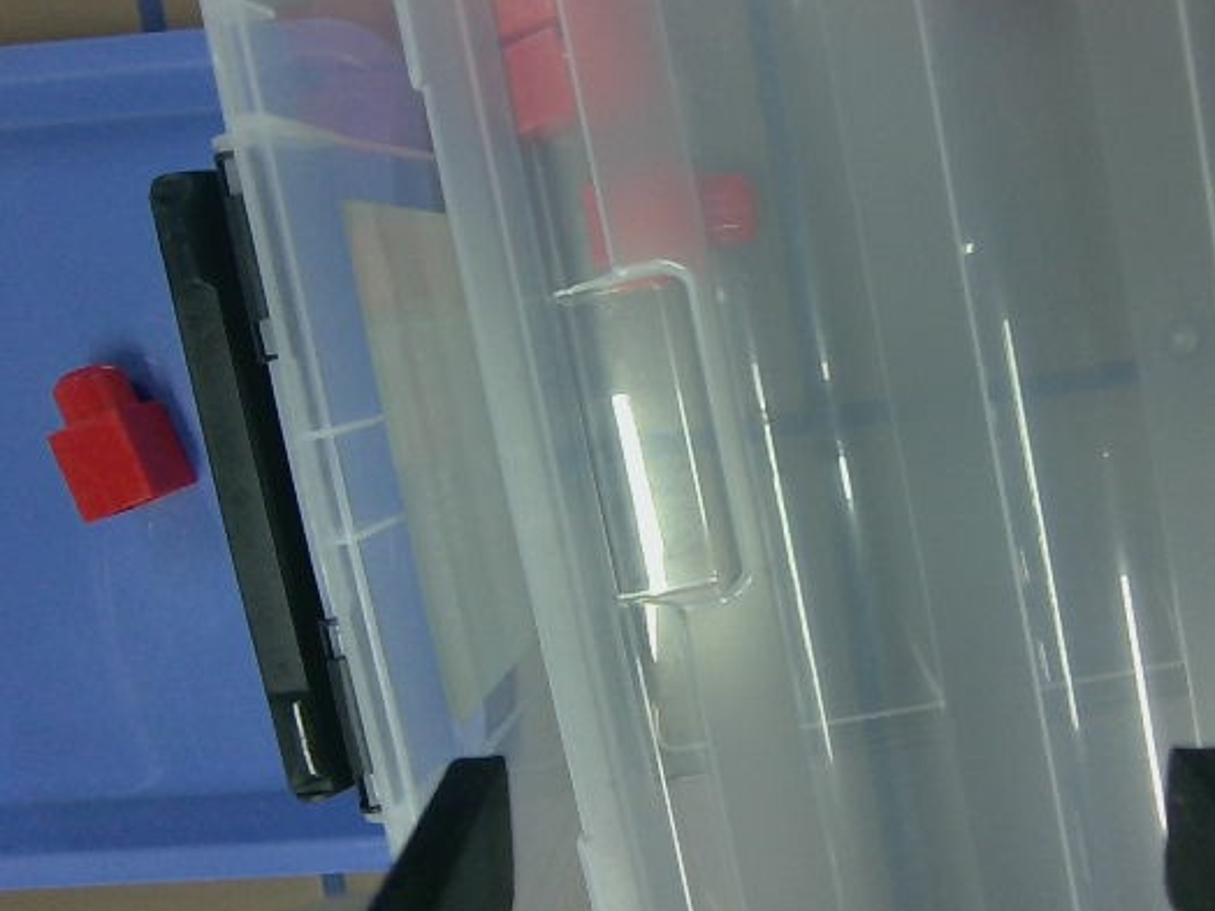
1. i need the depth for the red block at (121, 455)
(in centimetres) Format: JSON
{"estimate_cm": 40.7}
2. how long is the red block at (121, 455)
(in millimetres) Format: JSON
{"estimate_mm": 58}
